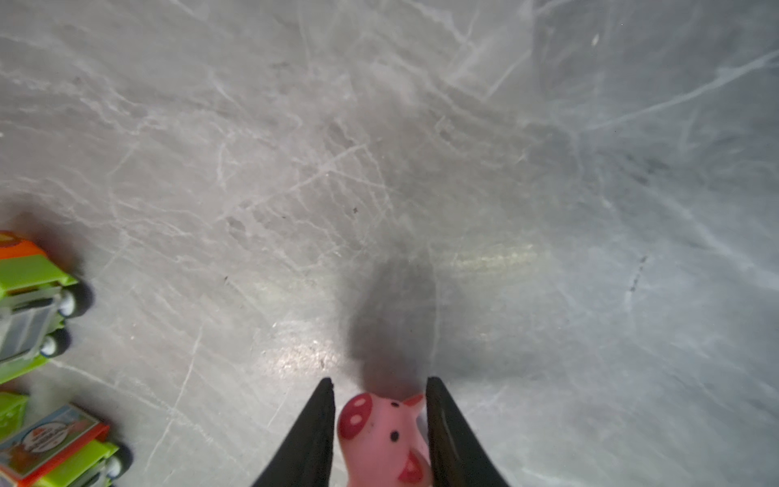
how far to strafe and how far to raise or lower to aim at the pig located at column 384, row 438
I'd say 0 millimetres right and 4 millimetres down.

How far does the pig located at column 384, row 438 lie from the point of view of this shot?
It's roughly 87 millimetres from the lens.

